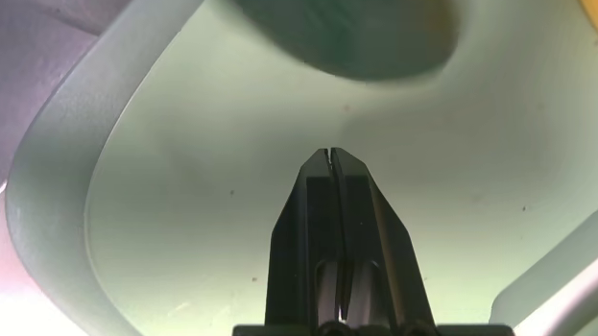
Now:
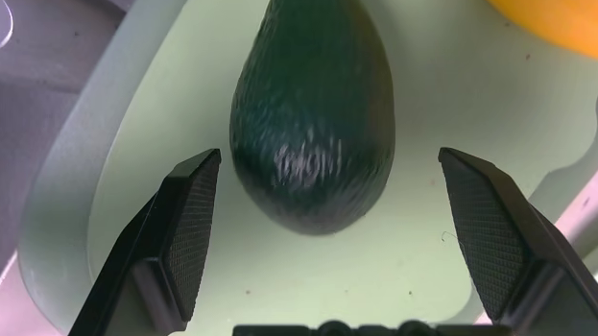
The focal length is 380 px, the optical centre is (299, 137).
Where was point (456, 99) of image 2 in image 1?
[522, 111]
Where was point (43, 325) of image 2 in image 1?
[18, 274]
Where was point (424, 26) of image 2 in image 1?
[509, 25]
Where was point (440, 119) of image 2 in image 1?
[500, 129]
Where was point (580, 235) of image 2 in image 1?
out of view
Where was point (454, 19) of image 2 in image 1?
[542, 24]
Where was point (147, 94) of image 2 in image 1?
[192, 36]
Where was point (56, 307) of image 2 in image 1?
[36, 256]
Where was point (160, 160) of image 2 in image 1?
[191, 114]
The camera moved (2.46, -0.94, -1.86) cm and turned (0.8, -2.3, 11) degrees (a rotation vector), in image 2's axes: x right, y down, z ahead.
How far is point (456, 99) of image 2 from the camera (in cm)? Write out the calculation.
Match in image 1: (522, 111)
Lens distortion: small
Corrected for the turn = (522, 111) rotated by (-0.8, 2.3, -11) degrees = (534, 71)
Parallax in x = 534 - 456 = 78 px
Pixels from centre = 534 - 299 = 235 px
Depth = (focal length * move right - pixels from centre * move ahead) / parallax = (380 * 2.46 - 235 * (-1.86)) / 78 = (934.8 - (-437.1)) / 78 = 1371.9 / 78 = 17.6 cm
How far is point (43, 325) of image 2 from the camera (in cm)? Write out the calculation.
Match in image 1: (18, 274)
Lens distortion: small
Corrected for the turn = (18, 274) rotated by (-0.8, 2.3, -11) degrees = (70, 325)
Parallax in x = 70 - 43 = 27 px
Pixels from centre = 70 - 299 = -229 px
Depth = (focal length * move right - pixels from centre * move ahead) / parallax = (380 * 2.46 - (-229) * (-1.86)) / 27 = (934.8 - 425.94) / 27 = 508.86 / 27 = 18.8 cm
